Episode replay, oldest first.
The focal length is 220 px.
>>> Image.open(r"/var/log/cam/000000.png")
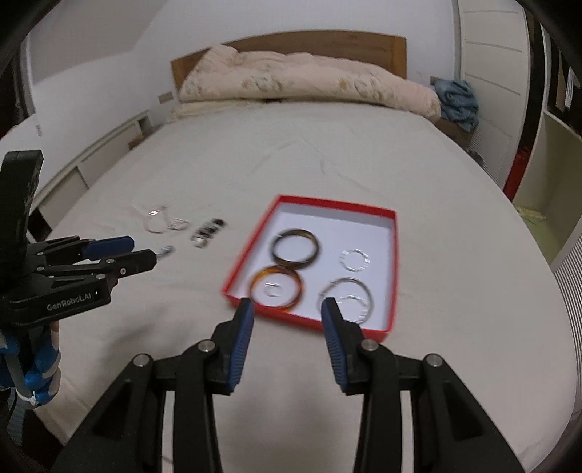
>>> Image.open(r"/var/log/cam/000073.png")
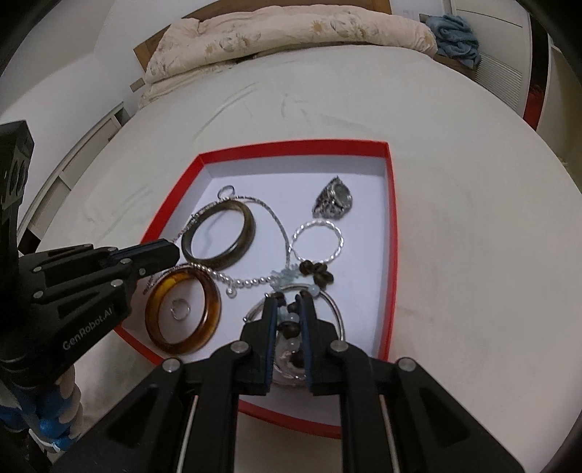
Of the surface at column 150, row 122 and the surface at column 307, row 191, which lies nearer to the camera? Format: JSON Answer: {"value": "surface at column 307, row 191"}
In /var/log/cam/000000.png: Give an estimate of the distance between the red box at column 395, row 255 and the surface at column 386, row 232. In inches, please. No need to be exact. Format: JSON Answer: {"value_in": 3}
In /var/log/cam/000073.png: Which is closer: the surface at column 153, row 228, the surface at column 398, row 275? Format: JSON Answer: {"value": "surface at column 398, row 275"}
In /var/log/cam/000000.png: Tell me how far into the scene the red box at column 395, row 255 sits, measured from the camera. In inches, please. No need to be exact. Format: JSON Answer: {"value_in": 11}
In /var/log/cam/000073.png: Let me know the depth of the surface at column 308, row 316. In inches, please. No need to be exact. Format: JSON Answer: {"value_in": 4}
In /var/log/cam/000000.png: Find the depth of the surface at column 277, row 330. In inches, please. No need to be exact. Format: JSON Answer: {"value_in": 10}
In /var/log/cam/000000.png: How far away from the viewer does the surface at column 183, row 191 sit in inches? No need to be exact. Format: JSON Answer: {"value_in": 20}
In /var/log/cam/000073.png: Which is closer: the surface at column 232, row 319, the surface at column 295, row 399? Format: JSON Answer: {"value": "surface at column 295, row 399"}
